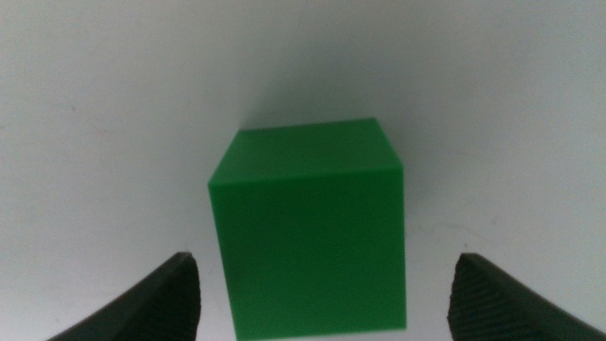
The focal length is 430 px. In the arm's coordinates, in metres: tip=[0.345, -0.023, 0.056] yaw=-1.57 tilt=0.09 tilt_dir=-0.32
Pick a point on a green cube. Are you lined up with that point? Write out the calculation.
Green cube: pixel (306, 184)
Where the gripper would land: (323, 288)
Error right in the picture ~ -0.005 m
Error up in the picture ~ 0.032 m
Picture right, in the arm's axes = (cos(yaw), sin(yaw)) = (cos(-1.57), sin(-1.57)) = (0.001, -1.000)
Picture up, in the arm's axes = (-sin(yaw), cos(yaw)) = (1.000, 0.001)
Move = error right * picture right + error up * picture up = -0.005 * (0.001, -1.000) + 0.032 * (1.000, 0.001) = (0.032, 0.005) m
Goal = tip + move = (0.345, -0.023) + (0.032, 0.005) = (0.377, -0.018) m
Length of the move = sqrt(0.032**2 + 0.005**2) = 0.032 m
Lined up (within 0.02 m)? 0.032 >= 0.02, so no
